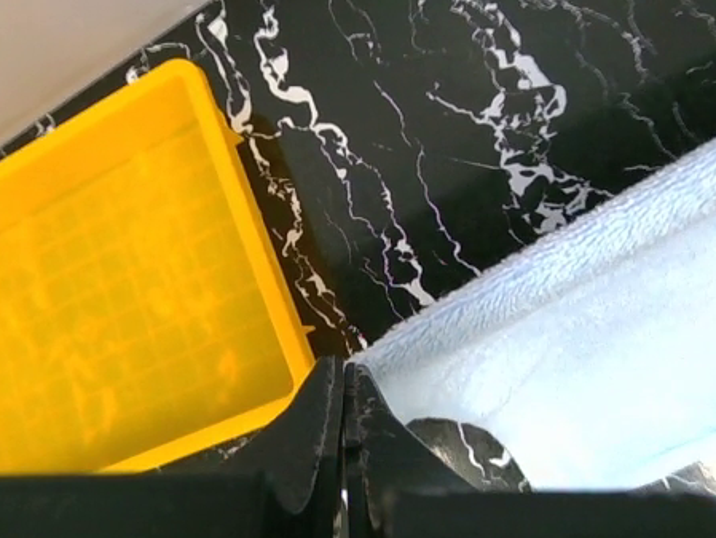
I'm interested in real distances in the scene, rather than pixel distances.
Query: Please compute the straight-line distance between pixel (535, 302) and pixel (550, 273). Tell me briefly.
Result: Straight-line distance, pixel (535, 302) to pixel (550, 273): 0.9 cm.
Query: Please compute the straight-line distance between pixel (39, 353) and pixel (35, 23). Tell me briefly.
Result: Straight-line distance, pixel (39, 353) to pixel (35, 23): 24.9 cm.
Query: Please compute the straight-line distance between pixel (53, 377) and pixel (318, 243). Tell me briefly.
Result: Straight-line distance, pixel (53, 377) to pixel (318, 243): 24.5 cm.
